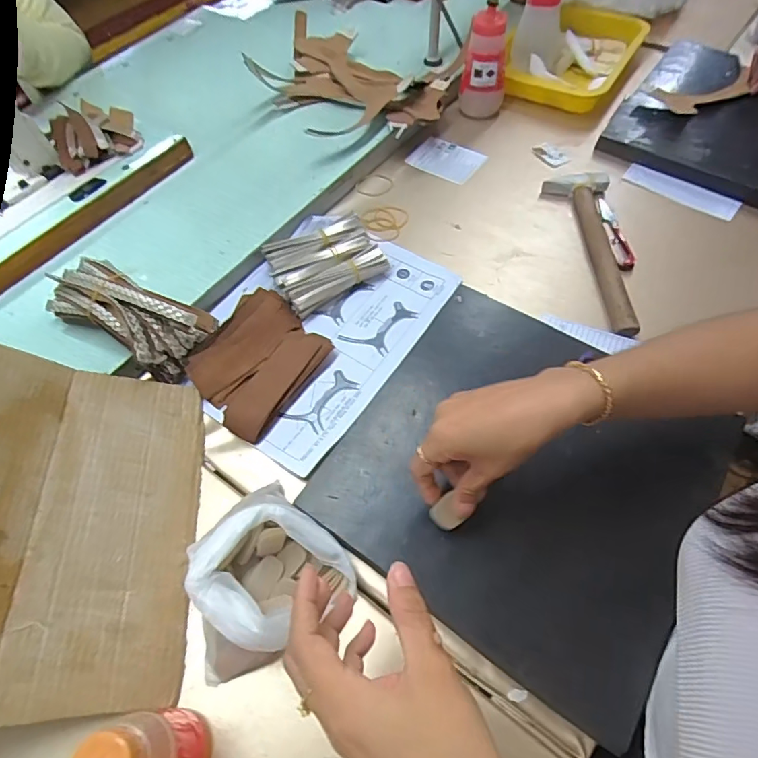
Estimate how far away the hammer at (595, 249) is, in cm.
58.6
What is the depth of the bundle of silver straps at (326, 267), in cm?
58.8
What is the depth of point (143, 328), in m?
0.494
